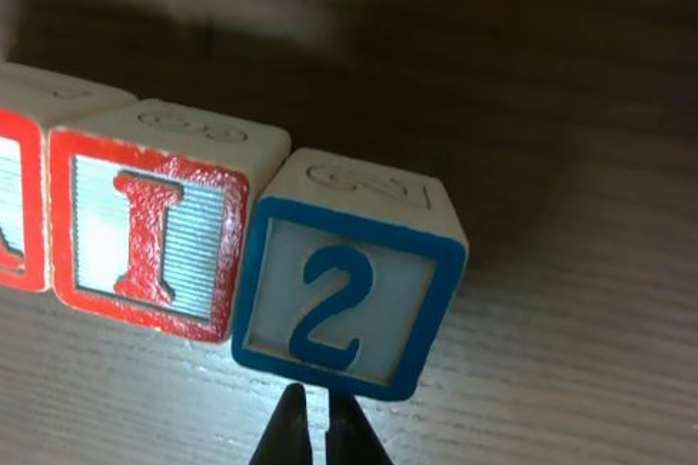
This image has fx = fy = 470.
Question: From where this photo was taken, how far away is the cube @ (356,241)?
Answer: approximately 2.5 inches

Question: How wide do my fingers need to spread to hold the cube @ (356,241)?
Answer: approximately 1.2 inches

